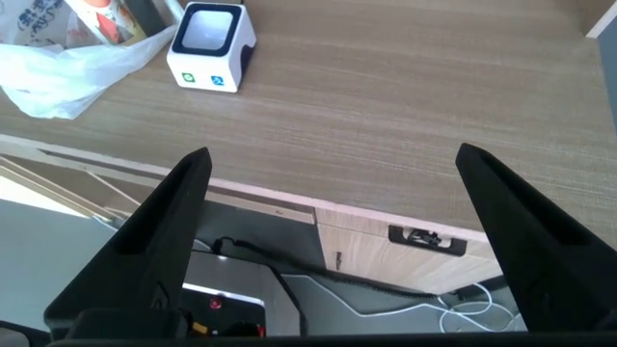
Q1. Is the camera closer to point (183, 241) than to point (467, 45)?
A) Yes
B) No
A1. A

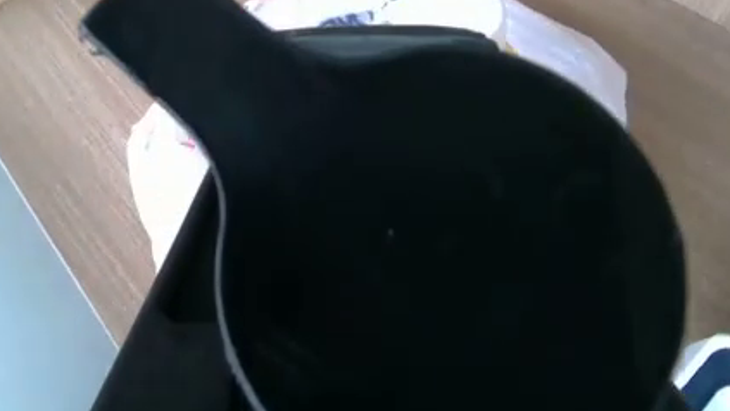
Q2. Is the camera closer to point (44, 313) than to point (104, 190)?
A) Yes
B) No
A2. B

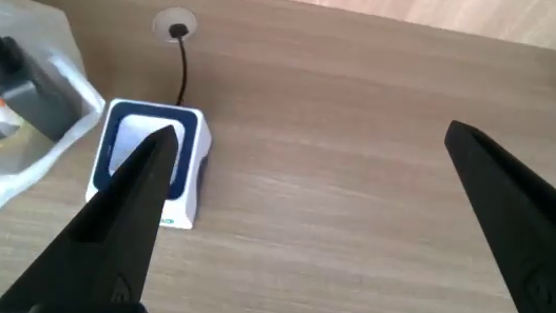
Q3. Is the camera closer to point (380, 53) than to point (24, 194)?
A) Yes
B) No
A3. B

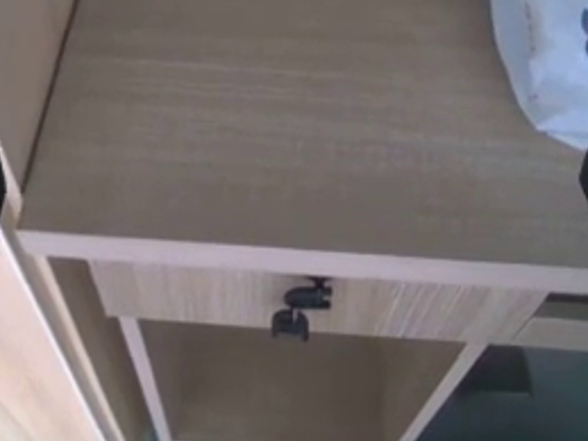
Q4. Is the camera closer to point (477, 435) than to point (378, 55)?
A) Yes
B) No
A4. B

